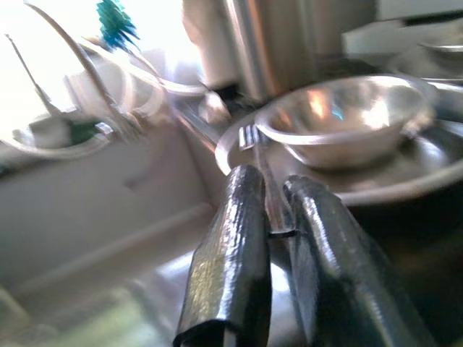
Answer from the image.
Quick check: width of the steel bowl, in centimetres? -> 10.0 centimetres.
